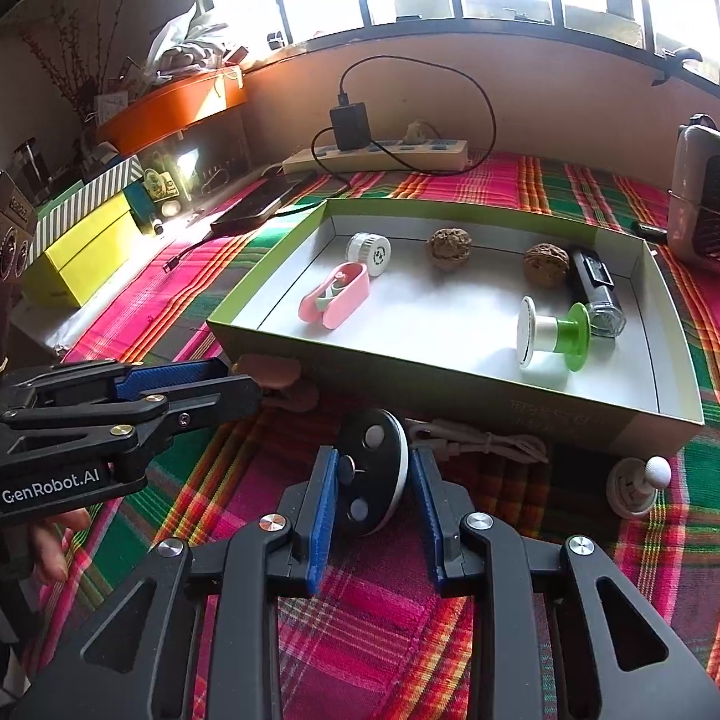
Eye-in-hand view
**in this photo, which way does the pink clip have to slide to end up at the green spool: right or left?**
Right.

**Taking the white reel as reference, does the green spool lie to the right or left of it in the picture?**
Right.

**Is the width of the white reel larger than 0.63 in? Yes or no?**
Yes.

